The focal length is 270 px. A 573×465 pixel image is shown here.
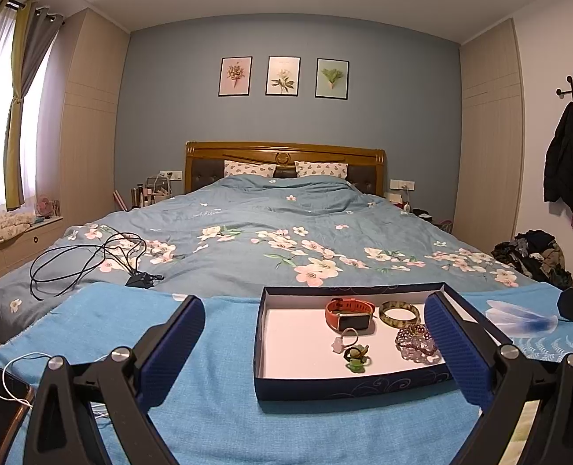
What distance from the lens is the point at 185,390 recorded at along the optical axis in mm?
220

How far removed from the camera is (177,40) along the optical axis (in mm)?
2098

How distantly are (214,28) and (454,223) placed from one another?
10.440 ft

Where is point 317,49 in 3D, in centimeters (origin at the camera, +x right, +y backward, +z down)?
(25.0, -209.7, -170.8)

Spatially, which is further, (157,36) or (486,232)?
(157,36)

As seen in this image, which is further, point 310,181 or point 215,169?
point 215,169

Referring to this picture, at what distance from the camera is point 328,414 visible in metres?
0.204

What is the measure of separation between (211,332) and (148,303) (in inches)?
4.81

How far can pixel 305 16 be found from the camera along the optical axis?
6.590 ft

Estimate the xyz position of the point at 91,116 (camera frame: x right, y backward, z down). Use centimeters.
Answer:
(-191.6, -192.3, -106.0)

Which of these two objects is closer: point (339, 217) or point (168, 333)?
point (168, 333)

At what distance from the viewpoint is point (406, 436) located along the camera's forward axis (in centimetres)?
16.6

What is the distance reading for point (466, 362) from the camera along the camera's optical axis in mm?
65

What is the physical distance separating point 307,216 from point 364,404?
3.915 ft

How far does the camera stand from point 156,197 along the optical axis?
2313 millimetres

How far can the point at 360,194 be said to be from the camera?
2.011m

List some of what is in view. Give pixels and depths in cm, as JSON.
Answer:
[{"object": "bed", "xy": [266, 225], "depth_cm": 99.2}, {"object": "blue cloth", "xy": [222, 409], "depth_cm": 20.4}]

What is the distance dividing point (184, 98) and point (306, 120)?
3.994 ft
